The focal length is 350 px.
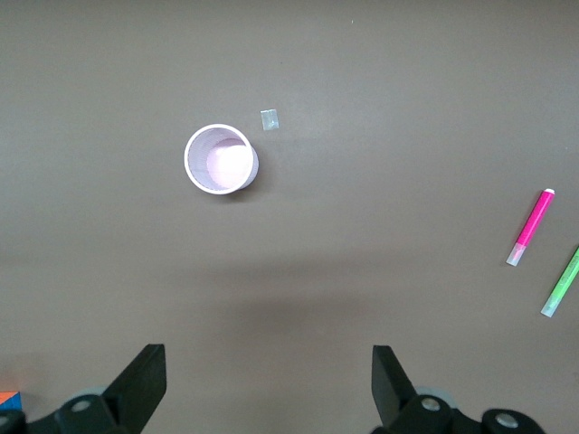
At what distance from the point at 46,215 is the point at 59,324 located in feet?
0.593

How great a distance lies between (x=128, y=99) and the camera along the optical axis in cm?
52.5

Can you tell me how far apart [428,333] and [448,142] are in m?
0.305

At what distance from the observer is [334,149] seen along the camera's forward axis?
531mm

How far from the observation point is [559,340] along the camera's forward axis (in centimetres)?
56.9

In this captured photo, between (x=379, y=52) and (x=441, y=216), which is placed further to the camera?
(x=441, y=216)

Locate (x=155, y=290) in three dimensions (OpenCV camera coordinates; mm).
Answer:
(-222, 113, 565)

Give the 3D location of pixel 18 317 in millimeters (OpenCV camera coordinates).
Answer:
(-451, 160, 572)

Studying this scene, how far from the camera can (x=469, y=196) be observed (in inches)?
21.27

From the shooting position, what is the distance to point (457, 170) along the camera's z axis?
0.534m

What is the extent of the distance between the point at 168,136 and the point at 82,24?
201 millimetres

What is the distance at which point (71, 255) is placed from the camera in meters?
0.558

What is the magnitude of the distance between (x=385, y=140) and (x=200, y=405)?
531 mm

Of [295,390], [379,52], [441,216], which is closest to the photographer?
[379,52]

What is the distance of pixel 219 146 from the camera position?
51.7 cm

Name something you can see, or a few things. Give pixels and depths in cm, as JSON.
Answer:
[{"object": "small scrap", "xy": [269, 119], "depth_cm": 52.6}, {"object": "pale pink cup", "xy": [190, 159], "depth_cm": 46.1}]

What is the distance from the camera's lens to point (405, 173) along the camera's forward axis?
1.754 feet

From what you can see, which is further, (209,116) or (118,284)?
(118,284)
